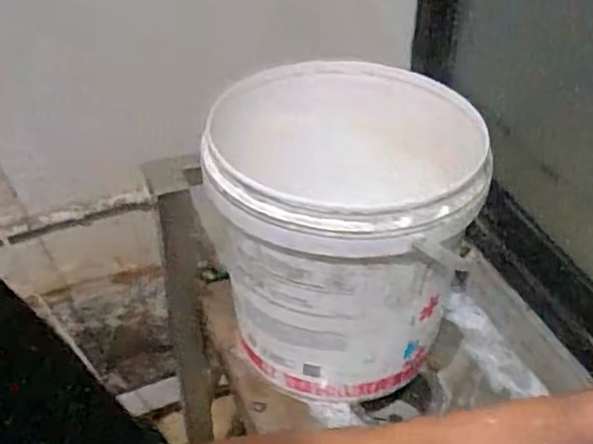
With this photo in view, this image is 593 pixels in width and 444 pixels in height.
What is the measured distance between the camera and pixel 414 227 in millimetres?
661

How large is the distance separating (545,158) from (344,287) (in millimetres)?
444

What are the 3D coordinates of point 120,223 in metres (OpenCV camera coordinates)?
(-0.348, 0.006, 1.440)

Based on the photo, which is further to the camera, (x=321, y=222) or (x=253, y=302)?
(x=253, y=302)

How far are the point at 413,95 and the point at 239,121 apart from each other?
250 millimetres

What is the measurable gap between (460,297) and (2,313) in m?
0.739

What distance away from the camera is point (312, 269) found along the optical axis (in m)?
0.706

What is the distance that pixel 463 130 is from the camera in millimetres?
859

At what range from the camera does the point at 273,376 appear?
2.787ft

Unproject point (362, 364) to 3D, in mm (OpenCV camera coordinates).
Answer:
(76, 165, 796)

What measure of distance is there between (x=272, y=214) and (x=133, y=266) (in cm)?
85.7

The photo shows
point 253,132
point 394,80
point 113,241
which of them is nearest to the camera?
point 394,80

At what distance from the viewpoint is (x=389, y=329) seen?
76.5 centimetres

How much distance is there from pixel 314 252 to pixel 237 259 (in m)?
0.135

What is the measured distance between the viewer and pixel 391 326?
2.499 ft

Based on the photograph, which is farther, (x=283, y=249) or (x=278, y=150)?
(x=278, y=150)

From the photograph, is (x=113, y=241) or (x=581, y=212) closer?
(x=581, y=212)

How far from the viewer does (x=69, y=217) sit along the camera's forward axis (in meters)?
1.318

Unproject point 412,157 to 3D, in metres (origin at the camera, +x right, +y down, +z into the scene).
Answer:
(0.152, -0.085, 0.922)

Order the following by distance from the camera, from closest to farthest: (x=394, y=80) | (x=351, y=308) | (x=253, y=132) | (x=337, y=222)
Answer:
(x=337, y=222) → (x=351, y=308) → (x=394, y=80) → (x=253, y=132)

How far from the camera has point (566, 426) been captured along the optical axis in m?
0.391

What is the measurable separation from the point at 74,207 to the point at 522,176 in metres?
0.780

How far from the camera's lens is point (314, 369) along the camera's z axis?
80.8 cm
